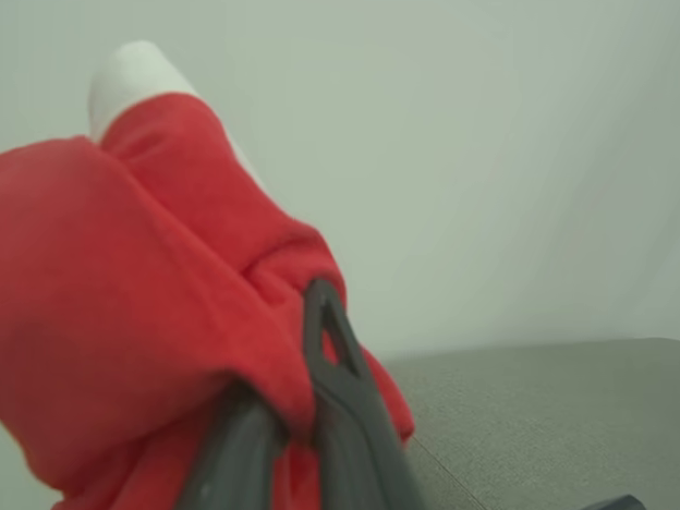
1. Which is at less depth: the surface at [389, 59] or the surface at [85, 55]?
the surface at [85, 55]
